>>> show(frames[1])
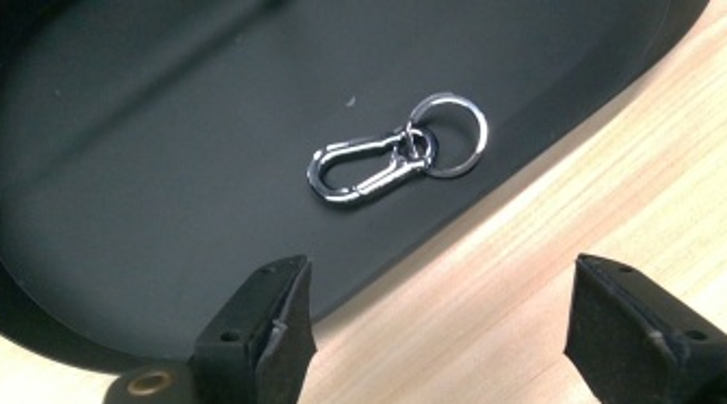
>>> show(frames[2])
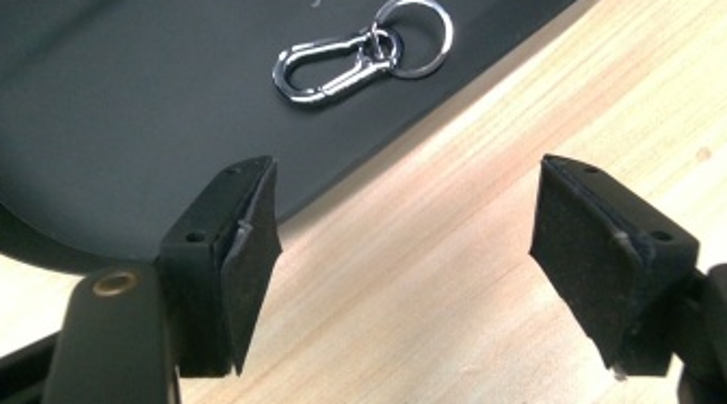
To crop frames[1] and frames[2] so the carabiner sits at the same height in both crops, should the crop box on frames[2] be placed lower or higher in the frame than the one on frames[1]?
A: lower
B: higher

B

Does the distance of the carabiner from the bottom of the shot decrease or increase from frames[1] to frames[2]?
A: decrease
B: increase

B

